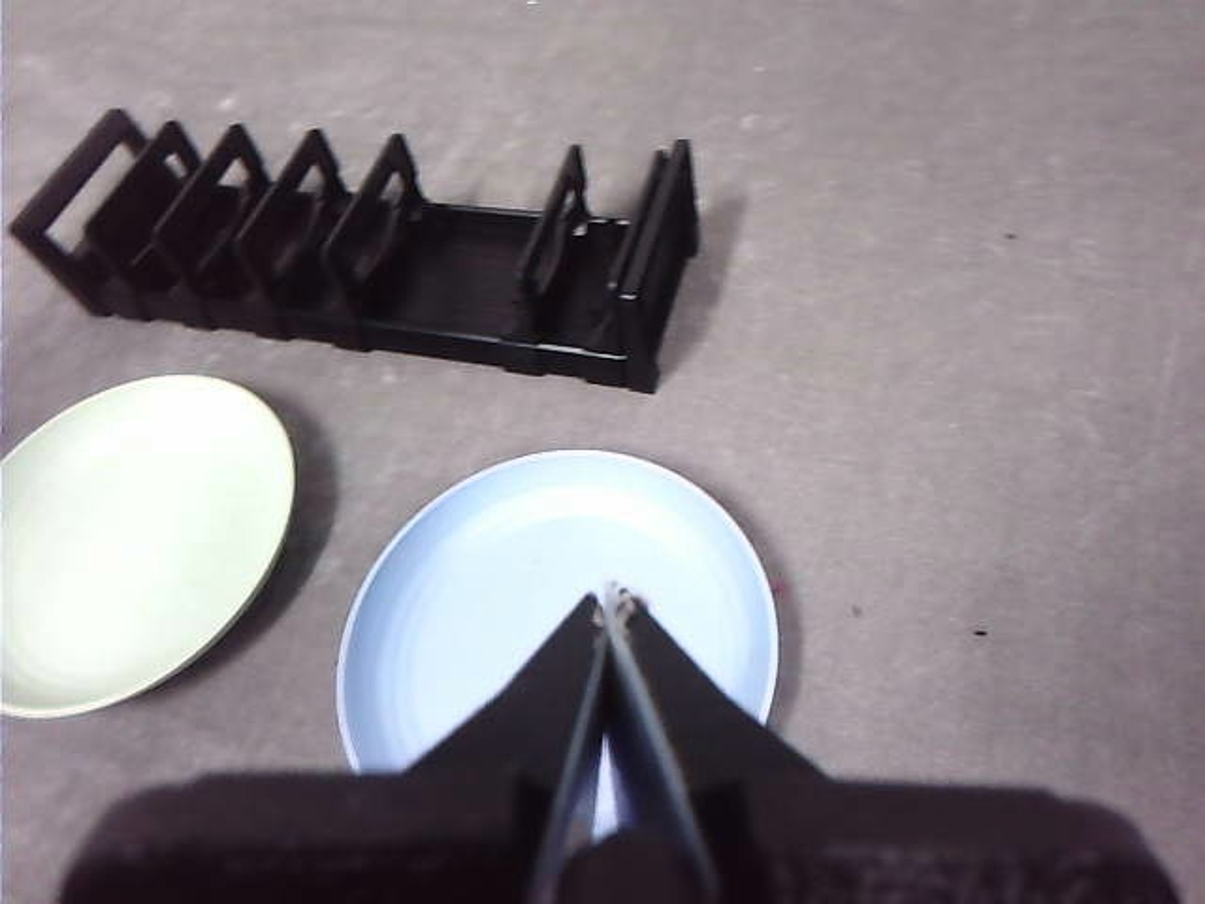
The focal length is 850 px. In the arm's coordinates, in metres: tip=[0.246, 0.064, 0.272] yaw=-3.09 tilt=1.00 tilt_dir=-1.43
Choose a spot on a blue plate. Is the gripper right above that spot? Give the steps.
Blue plate: pixel (509, 567)
Where the gripper would land: (696, 889)
Gap right in the image ≈ -0.088 m
Gap up in the image ≈ 0.147 m
Image right, in the arm's axes = (cos(yaw), sin(yaw)) = (cos(-3.09), sin(-3.09)) = (-0.999, -0.052)
Image up, in the arm's axes = (-sin(yaw), cos(yaw)) = (0.052, -0.999)
Move = gap right · image right + gap up · image up = -0.088 · (-0.999, -0.052) + 0.147 · (0.052, -0.999) = (0.096, -0.142) m
New position = tip + move = (0.246, 0.064) + (0.096, -0.142) = (0.342, -0.078) m
Length of the move = √(0.096² + (-0.142)²) = 0.171 m
Lined up (within 0.02 m)? 0.171 ≥ 0.02, so no
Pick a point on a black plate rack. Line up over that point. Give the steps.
Black plate rack: pixel (377, 257)
Where the gripper would land: (696, 889)
Gap right in the image ≈ -0.179 m
Gap up in the image ≈ 0.351 m
Image right, in the arm's axes = (cos(yaw), sin(yaw)) = (cos(-3.09), sin(-3.09)) = (-0.999, -0.052)
Image up, in the arm's axes = (-sin(yaw), cos(yaw)) = (0.052, -0.999)
Move = gap right · image right + gap up · image up = -0.179 · (-0.999, -0.052) + 0.351 · (0.052, -0.999) = (0.197, -0.341) m
New position = tip + move = (0.246, 0.064) + (0.197, -0.341) = (0.443, -0.277) m
Length of the move = √(0.197² + (-0.341)²) = 0.394 m
Lined up to begin with (within 0.02 m)? 0.394 ≥ 0.02, so no
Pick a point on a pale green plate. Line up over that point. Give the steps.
Pale green plate: pixel (130, 539)
Where the gripper would land: (696, 889)
Gap right in the image ≈ -0.305 m
Gap up in the image ≈ 0.179 m
Image right, in the arm's axes = (cos(yaw), sin(yaw)) = (cos(-3.09), sin(-3.09)) = (-0.999, -0.052)
Image up, in the arm's axes = (-sin(yaw), cos(yaw)) = (0.052, -0.999)
Move = gap right · image right + gap up · image up = -0.305 · (-0.999, -0.052) + 0.179 · (0.052, -0.999) = (0.314, -0.163) m
New position = tip + move = (0.246, 0.064) + (0.314, -0.163) = (0.560, -0.099) m
Length of the move = √(0.314² + (-0.163)²) = 0.354 m
Lined up to begin with (within 0.02 m)? 0.354 ≥ 0.02, so no
